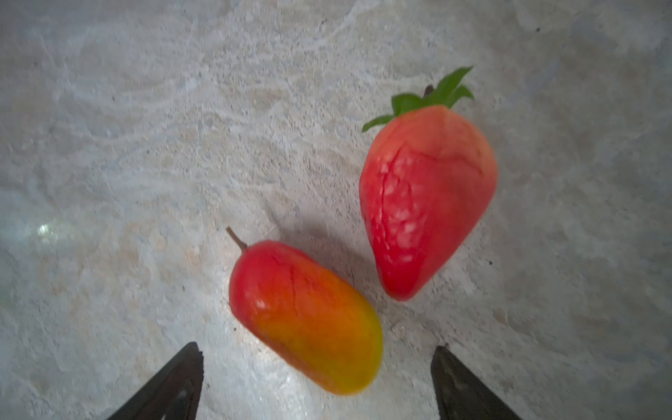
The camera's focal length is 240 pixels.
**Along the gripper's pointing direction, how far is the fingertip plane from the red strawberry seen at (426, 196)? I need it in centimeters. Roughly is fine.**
2 cm

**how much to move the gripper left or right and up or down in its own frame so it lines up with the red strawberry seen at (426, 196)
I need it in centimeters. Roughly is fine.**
Right 4 cm, then up 6 cm

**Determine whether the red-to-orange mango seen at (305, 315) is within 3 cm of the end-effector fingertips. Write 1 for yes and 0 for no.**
1

